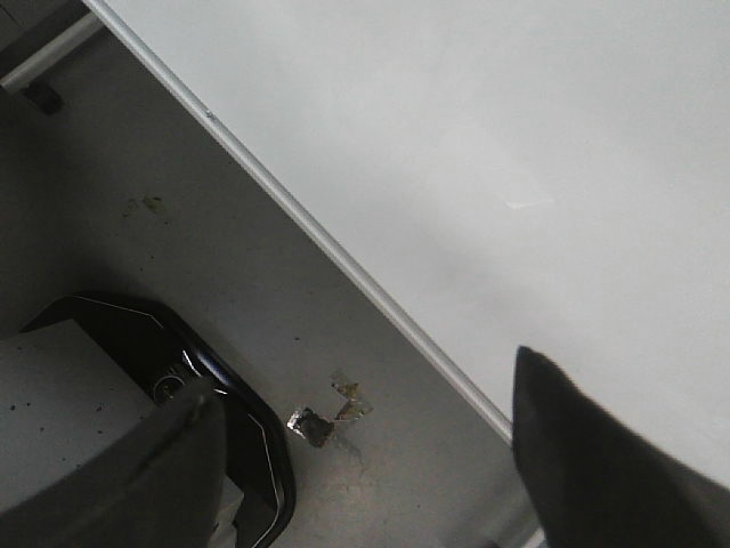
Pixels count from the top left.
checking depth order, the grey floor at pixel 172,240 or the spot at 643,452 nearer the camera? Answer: The spot at 643,452.
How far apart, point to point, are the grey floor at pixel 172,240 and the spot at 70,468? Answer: ~54.6 cm.
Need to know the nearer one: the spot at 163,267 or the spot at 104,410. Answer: The spot at 104,410.
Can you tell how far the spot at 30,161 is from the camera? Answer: ~110.4 cm.
